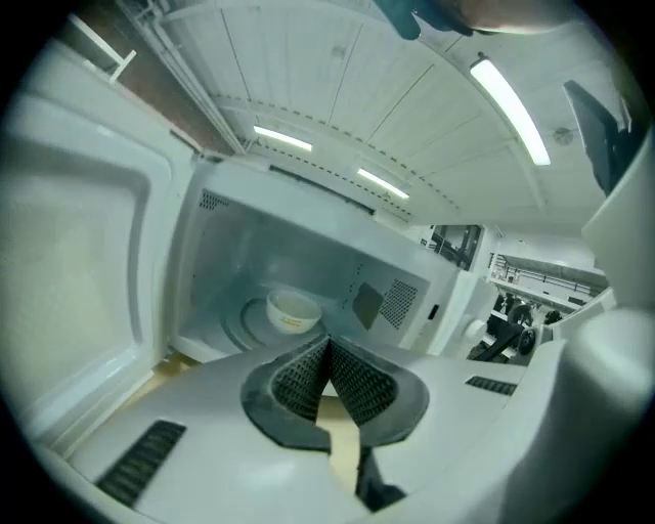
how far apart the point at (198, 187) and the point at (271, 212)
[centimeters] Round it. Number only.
8
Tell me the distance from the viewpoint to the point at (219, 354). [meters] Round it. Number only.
0.15
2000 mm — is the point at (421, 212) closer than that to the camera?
no
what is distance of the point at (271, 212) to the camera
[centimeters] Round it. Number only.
13
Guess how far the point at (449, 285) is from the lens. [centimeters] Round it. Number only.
17
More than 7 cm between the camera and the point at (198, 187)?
yes
